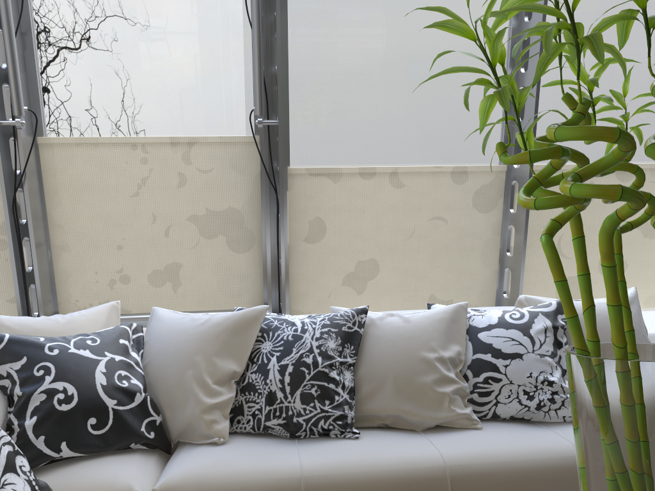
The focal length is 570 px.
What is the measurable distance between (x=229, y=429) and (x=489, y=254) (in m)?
2.37

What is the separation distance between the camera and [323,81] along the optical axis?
3.52 m

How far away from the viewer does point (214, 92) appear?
11.3ft

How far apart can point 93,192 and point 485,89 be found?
2.95 metres

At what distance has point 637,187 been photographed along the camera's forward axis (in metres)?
1.09

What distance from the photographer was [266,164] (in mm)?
3382

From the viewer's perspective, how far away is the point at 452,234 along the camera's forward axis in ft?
12.4

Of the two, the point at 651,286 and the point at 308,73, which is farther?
the point at 651,286

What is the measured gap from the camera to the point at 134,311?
3.66 m

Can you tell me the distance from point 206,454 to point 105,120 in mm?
2317

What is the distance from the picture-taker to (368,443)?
6.36 feet

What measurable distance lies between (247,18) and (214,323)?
203 cm

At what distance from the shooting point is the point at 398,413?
2.09 meters

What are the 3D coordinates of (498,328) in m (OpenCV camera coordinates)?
(0.69, 0.34, 2.29)

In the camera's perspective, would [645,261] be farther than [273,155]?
Yes

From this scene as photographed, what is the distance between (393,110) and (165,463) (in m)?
2.49

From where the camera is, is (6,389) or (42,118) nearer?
(6,389)

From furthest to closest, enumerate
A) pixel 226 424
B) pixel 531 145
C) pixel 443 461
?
pixel 226 424, pixel 443 461, pixel 531 145

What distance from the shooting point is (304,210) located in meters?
3.63

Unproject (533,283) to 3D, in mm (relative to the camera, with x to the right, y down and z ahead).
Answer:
(1435, 265, 3946)

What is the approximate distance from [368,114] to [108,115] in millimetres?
1591

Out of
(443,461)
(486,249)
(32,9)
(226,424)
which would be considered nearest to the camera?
(443,461)

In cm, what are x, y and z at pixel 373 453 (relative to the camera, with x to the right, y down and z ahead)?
(15, 68, 186)
